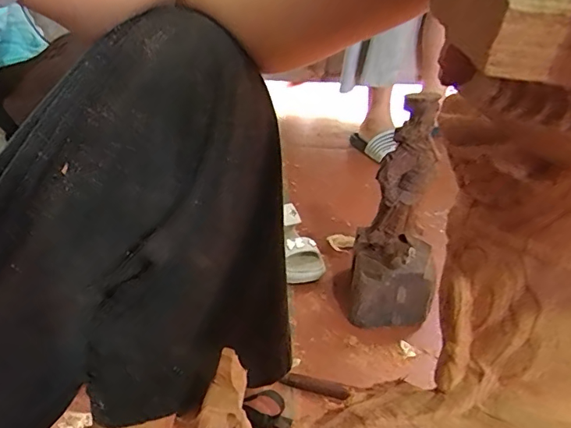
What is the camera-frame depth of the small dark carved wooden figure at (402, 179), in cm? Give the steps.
Edge pixels: (411, 93), (389, 326)
Real span parallel to the image plane ≈ 35.5 cm
Span in pixels = √((411 - 389)² + (326 - 93)²) = 234 px
Focal length ≈ 470 px
Distance from the camera = focal length × real span / span in pixels = 470 × 35.5 / 234 = 71.3 cm
